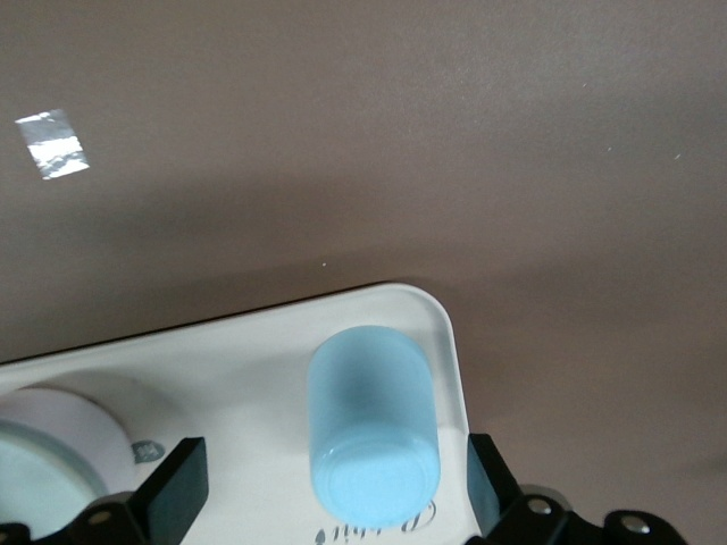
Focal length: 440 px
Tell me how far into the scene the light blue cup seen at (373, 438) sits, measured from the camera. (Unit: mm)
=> 184 millimetres
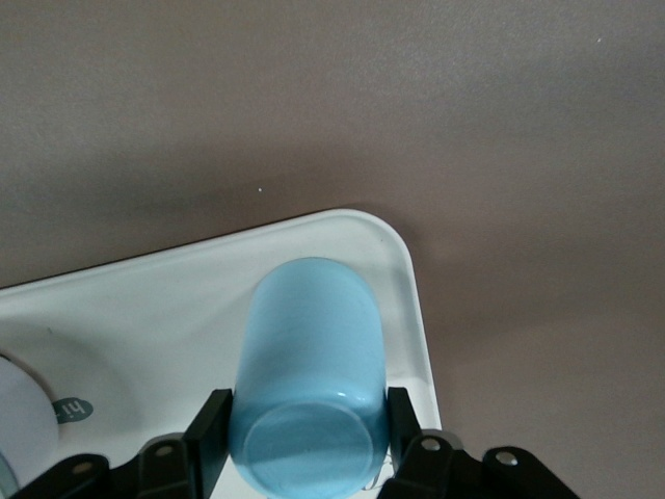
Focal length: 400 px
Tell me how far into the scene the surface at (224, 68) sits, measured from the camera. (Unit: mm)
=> 177 millimetres
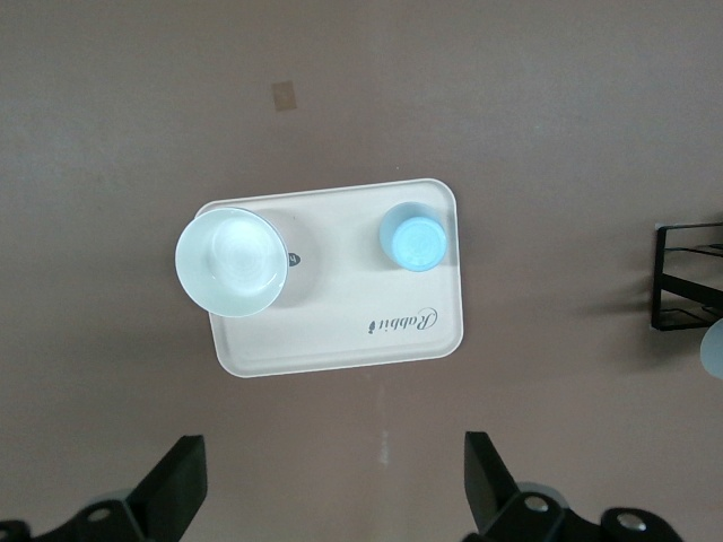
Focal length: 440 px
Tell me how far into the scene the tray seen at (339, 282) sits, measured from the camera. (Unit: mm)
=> 535 millimetres
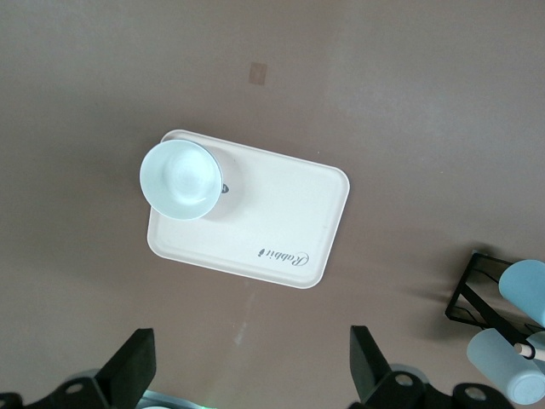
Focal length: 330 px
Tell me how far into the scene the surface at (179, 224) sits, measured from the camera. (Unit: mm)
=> 561 millimetres
